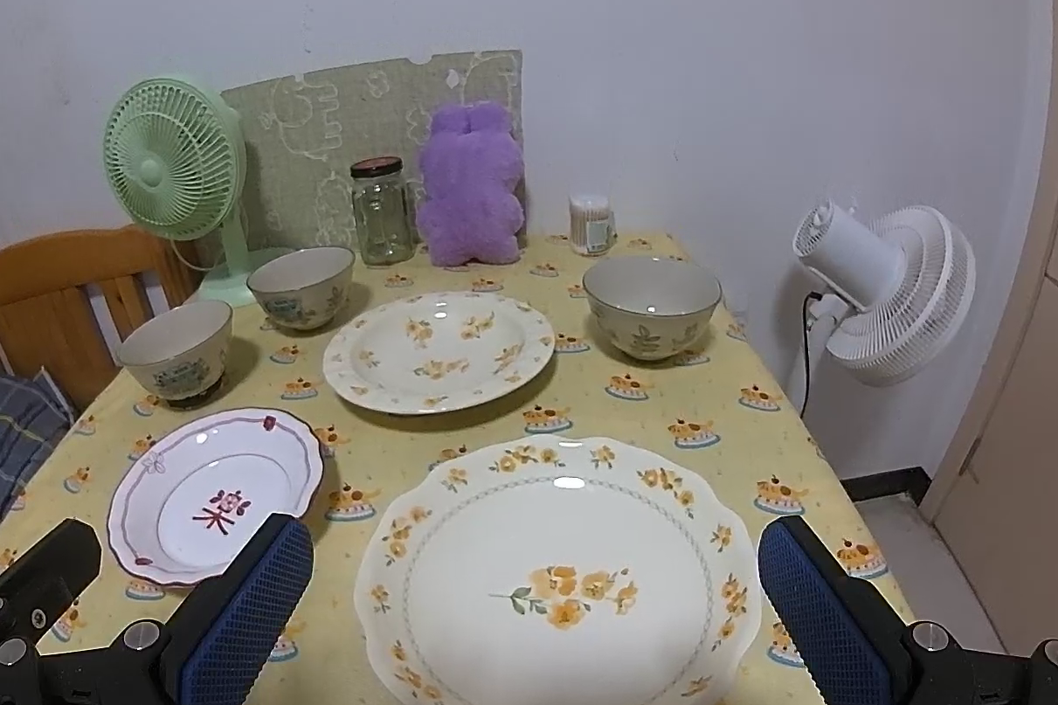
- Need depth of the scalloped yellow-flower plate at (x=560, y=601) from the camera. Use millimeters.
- 279 millimeters
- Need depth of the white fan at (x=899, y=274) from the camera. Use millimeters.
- 619 millimeters
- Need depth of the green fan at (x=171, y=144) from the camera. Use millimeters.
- 468 millimeters
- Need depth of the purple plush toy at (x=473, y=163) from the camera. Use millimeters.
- 645 millimeters
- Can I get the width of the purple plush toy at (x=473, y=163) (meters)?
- 0.123 meters
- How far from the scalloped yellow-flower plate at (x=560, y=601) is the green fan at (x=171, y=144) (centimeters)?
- 60.0 centimeters
